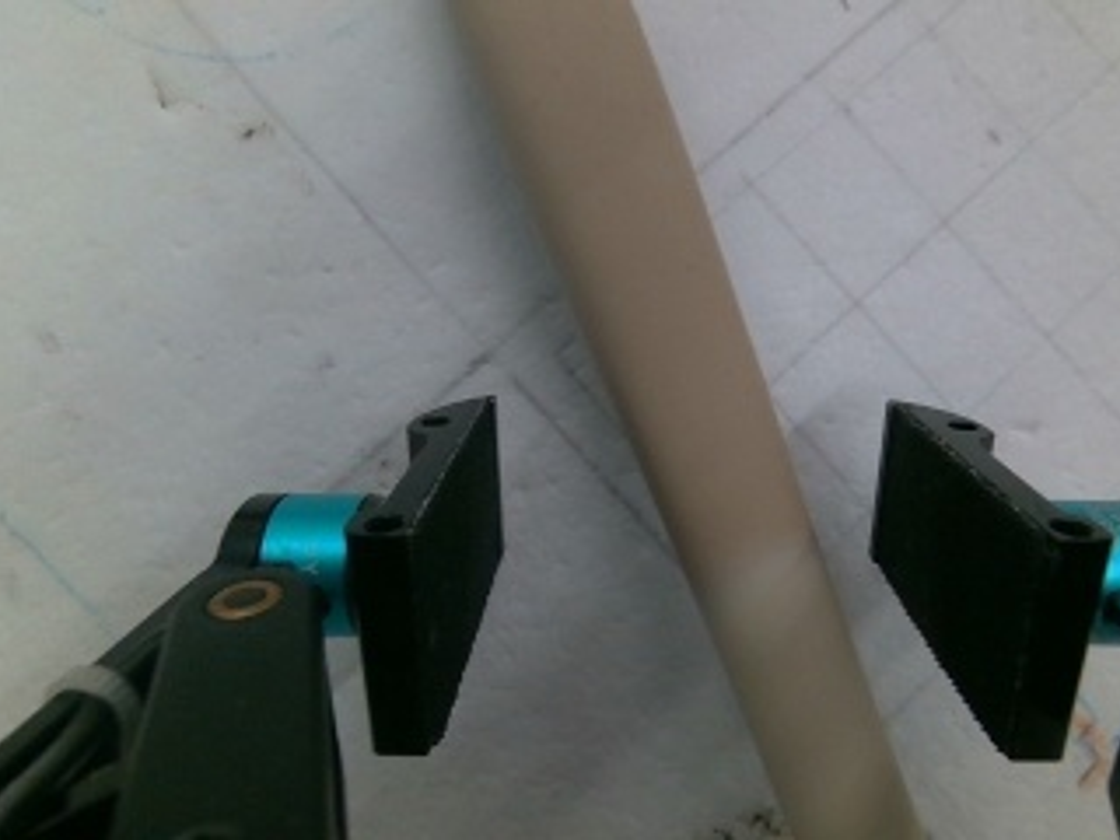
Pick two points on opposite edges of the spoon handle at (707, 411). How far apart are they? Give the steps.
Real span ≈ 1.5 cm
Edge pixels: (635, 441), (765, 389)
Span in the image = √((765 - 635)² + (441 - 389)²) = 140 px
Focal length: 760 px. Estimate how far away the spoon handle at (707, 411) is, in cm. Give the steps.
Distance = focal length × real span / span in the image = 760 × 1.5 / 140 = 8.1 cm
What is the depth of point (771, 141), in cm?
11.7
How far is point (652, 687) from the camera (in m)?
0.109
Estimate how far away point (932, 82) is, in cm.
12.0
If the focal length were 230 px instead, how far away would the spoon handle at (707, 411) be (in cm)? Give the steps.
Distance = focal length × real span / span in the image = 230 × 1.5 / 140 = 2.5 cm
